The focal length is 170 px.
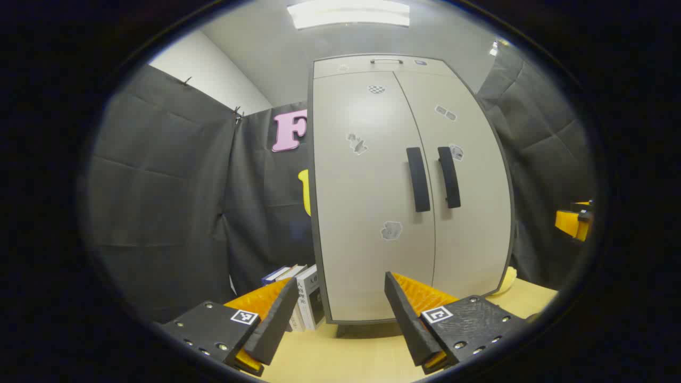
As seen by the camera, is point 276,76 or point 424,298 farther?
point 276,76

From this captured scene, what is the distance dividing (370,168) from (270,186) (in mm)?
800

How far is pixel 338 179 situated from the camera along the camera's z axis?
0.36 meters

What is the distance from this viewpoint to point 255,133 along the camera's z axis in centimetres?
104.6

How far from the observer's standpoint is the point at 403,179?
1.134 ft

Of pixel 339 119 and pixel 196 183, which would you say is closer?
pixel 339 119

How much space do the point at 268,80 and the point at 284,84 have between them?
0.815 feet

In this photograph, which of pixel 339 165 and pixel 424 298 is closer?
pixel 424 298

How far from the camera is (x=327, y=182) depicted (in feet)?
1.17

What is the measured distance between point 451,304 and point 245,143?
1.29 metres

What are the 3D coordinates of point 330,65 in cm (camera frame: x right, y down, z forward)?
(-3.2, -51.4, 43.4)

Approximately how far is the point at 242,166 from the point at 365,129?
91.8 cm

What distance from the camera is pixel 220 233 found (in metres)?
0.79

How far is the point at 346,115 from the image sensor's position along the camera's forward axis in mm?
376

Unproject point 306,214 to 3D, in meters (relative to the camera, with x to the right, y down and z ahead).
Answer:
(-0.192, 0.134, 0.974)

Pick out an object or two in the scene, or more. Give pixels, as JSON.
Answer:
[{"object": "table", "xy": [340, 351]}, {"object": "cabinet", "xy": [409, 186]}]

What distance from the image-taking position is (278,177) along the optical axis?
1002 mm

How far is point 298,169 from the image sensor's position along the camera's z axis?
1016mm
